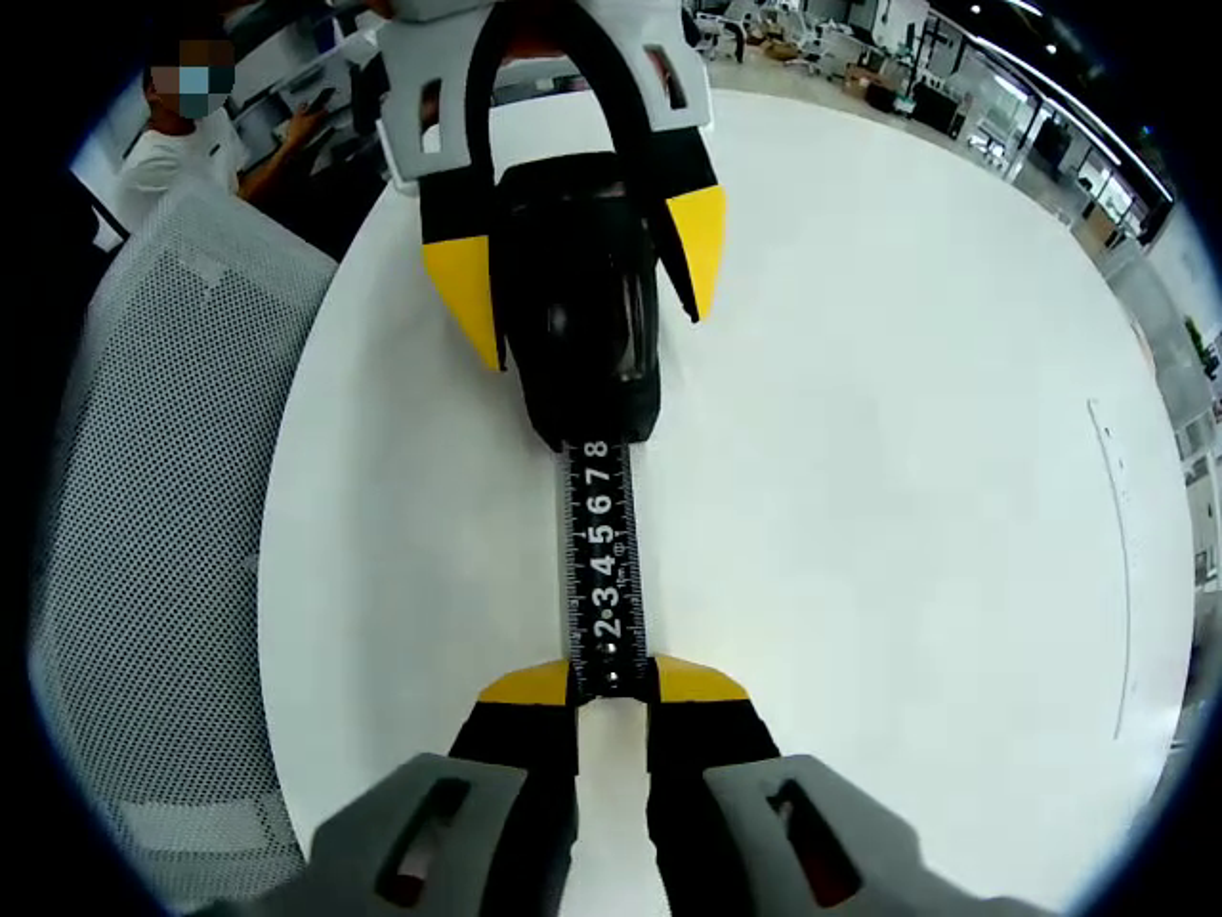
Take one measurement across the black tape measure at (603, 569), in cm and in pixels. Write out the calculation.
Real size ≈ 2.3 cm
Edges: (565, 572), (637, 568)
Size in the image = √((637 − 565)² + (572 − 568)²) = 72 px
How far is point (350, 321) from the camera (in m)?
0.186
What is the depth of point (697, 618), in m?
0.128
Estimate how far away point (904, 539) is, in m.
0.132
